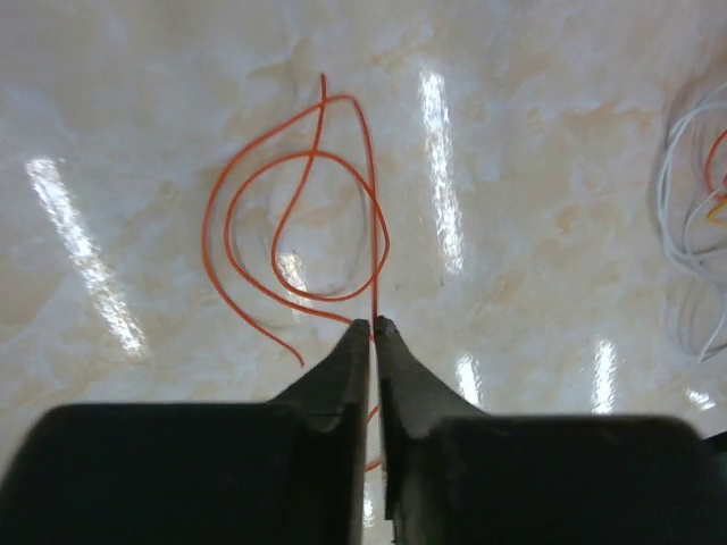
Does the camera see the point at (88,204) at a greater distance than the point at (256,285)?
no
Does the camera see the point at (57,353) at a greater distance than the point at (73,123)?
yes
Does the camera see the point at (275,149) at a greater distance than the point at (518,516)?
yes
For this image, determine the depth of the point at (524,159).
The point at (524,159) has a depth from the camera of 213 mm.
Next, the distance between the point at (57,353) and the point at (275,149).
Between the point at (57,353) and the point at (275,149), the distance is 134 mm.
